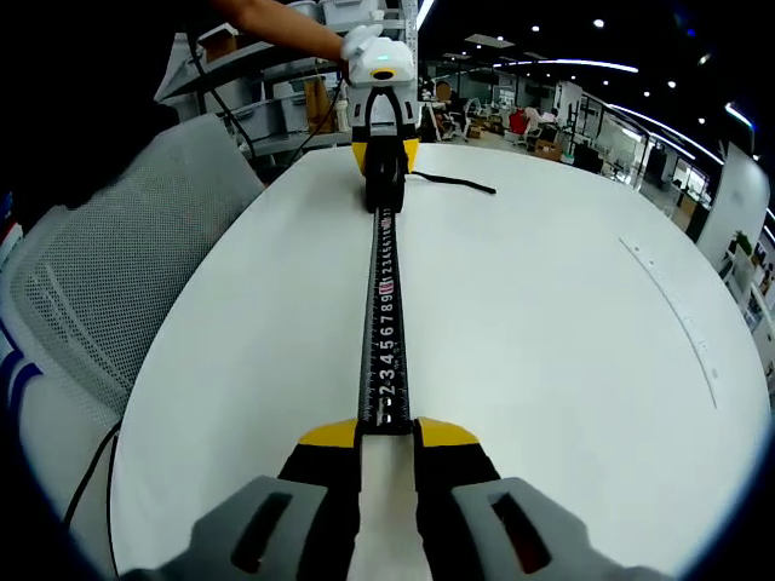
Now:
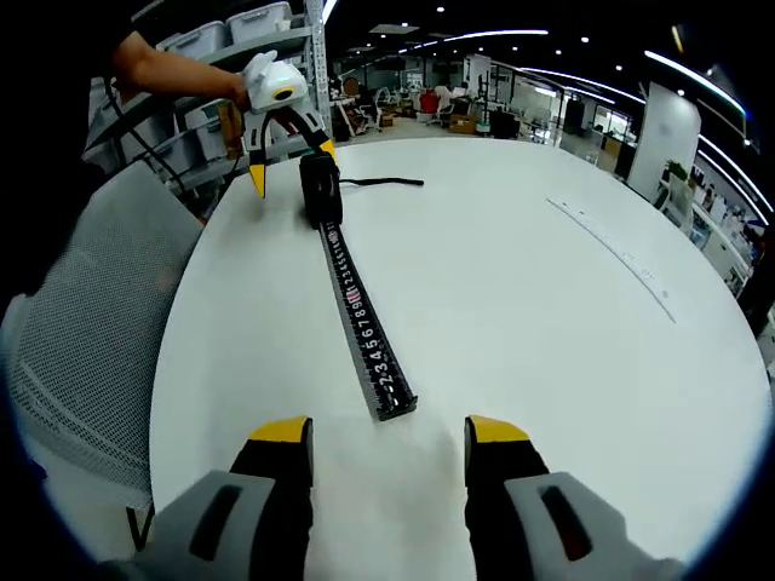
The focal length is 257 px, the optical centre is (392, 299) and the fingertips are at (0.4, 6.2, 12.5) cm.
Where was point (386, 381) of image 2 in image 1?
[386, 391]
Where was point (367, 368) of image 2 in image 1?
[371, 370]
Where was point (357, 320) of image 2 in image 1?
[381, 314]
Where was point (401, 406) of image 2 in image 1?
[393, 425]
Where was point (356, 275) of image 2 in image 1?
[396, 266]
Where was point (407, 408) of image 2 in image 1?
[399, 430]
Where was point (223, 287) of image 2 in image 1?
[262, 250]
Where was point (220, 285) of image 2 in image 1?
[261, 249]
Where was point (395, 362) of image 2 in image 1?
[404, 373]
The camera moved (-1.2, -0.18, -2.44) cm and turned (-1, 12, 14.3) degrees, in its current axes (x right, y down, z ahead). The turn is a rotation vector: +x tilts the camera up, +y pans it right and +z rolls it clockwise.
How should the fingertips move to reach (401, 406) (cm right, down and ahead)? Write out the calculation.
Same point in image 1: (393, 425)
Lens distortion: too large to triangulate
Estimated depth ≈ 13.8 cm
Right of the camera ≈ 0.5 cm
Down from the camera ≈ 6.1 cm
Offset = (right, down, depth) - fingertips = (0.5, 6.1, 13.8) - (0.4, 6.2, 12.5) = (0.1, -0.1, 1.3) cm
Would closing now pinch that exact spot? maybe
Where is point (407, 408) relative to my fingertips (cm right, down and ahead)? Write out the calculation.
Same point in image 1: (399, 430)
Lens distortion: too large to triangulate
Estimated depth ≈ 14.1 cm
Right of the camera ≈ 0.9 cm
Down from the camera ≈ 6.4 cm
Offset = (right, down, depth) - fingertips = (0.9, 6.4, 14.1) - (0.4, 6.2, 12.5) = (0.5, 0.2, 1.6) cm
Would closing now pinch that exact spot? no
